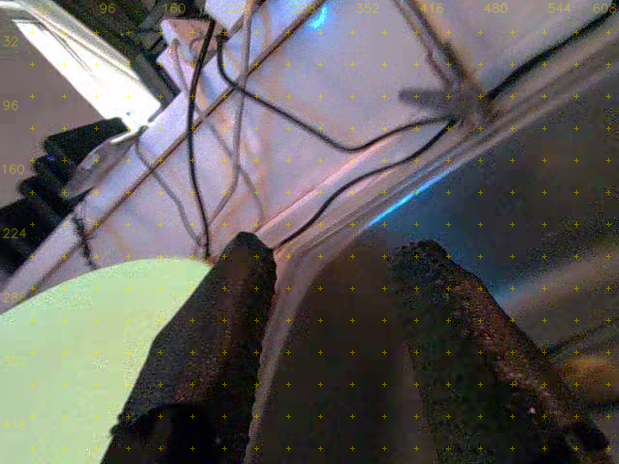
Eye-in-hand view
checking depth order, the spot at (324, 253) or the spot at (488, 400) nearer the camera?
The spot at (488, 400).
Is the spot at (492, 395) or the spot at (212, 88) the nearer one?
The spot at (492, 395).
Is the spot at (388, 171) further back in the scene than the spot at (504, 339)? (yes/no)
Yes.
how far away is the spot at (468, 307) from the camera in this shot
~72 mm.
